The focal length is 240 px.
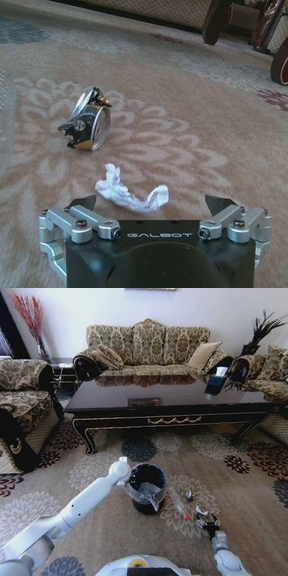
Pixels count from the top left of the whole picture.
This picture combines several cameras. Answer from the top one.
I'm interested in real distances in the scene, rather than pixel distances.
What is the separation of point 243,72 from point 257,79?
0.072m

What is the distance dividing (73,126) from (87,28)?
882 millimetres

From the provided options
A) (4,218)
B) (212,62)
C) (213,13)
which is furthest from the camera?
(213,13)

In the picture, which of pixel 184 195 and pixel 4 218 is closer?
pixel 4 218

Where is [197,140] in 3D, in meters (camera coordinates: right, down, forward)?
(0.083, -0.005, 0.365)

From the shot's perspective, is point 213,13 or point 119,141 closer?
point 119,141

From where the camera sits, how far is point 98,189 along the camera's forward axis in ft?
0.755

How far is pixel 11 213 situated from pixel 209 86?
577 millimetres

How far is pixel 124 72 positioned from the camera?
0.575 m

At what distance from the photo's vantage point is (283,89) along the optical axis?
0.821 meters

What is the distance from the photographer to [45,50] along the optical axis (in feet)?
1.934

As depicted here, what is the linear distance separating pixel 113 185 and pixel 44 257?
90 mm

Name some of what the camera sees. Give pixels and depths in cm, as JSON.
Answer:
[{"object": "crumpled white paper scrap", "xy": [128, 195], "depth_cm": 22.6}, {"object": "crushed dark can", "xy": [89, 126], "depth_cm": 25.3}]

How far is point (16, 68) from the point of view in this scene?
0.450m

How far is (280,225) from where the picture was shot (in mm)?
247

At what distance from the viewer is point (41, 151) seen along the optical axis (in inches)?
10.26

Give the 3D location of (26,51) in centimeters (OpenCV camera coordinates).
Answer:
(-27.7, -21.8, 54.7)

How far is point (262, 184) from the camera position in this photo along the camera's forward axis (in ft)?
0.998
